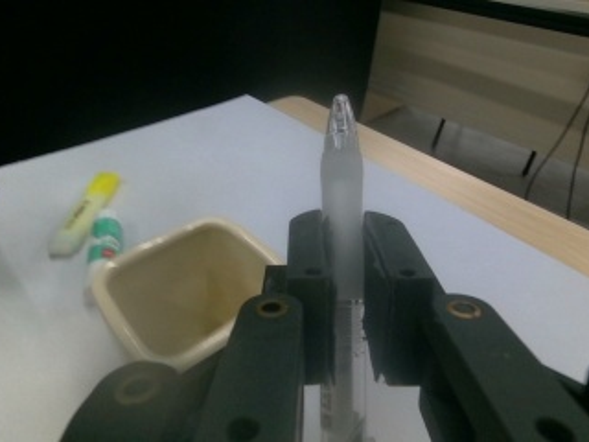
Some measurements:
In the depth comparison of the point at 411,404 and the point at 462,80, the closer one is the point at 411,404.
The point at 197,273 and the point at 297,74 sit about 99 centimeters from each other.
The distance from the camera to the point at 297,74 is 112 centimeters.
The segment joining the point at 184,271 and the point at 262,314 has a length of 18 centimeters.
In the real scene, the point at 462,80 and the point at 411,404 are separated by 152 centimeters, point to point.
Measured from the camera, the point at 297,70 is 112 centimeters away.
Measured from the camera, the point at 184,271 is 24 centimeters away.
